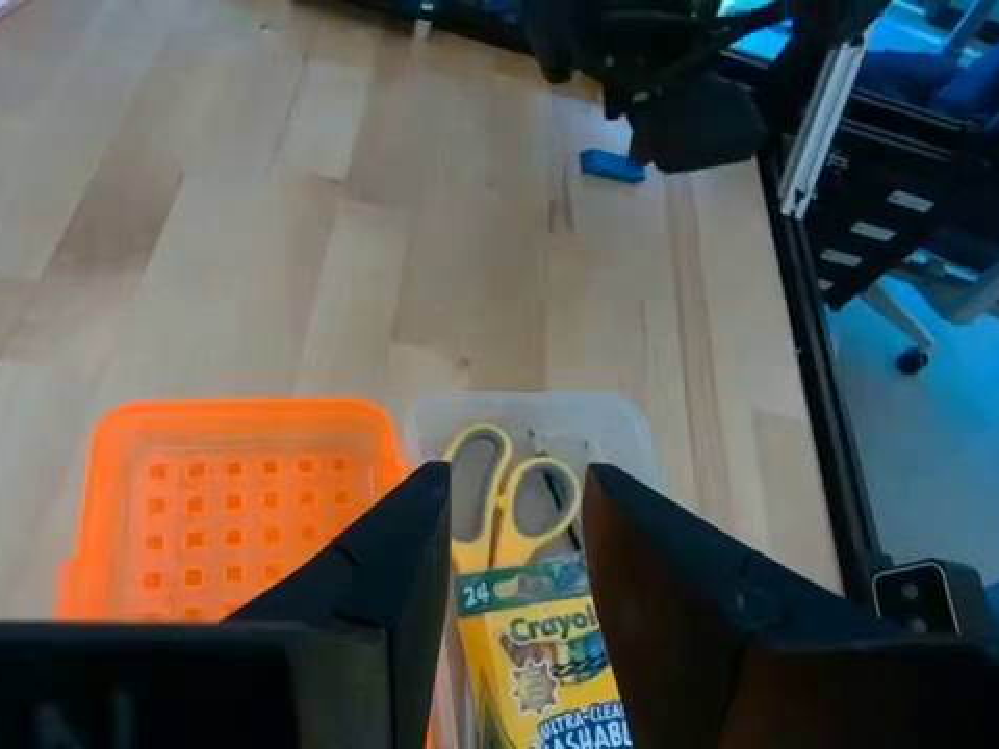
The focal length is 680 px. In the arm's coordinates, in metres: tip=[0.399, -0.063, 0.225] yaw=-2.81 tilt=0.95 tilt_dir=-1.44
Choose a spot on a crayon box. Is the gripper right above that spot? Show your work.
Crayon box: at (546, 666)
Spot straight below the gripper: (342, 698)
Gap right in the picture ≈ 0.078 m
Gap up in the picture ≈ 0.009 m
Picture right, in the arm's axes = (cos(yaw), sin(yaw)) = (cos(-2.81), sin(-2.81)) = (-0.946, -0.326)
Picture up, in the arm's axes = (-sin(yaw), cos(yaw)) = (0.326, -0.946)
Move = gap right × picture right + gap up × picture up = 0.078 × (-0.946, -0.326) + 0.009 × (0.326, -0.946) = (-0.071, -0.034) m
New position = tip + move = (0.399, -0.063) + (-0.071, -0.034) = (0.328, -0.097) m
Distance to move = √((-0.071)² + (-0.034)²) = 0.079 m
Lined up (within 0.02 m)? 0.079 ≥ 0.02, so no
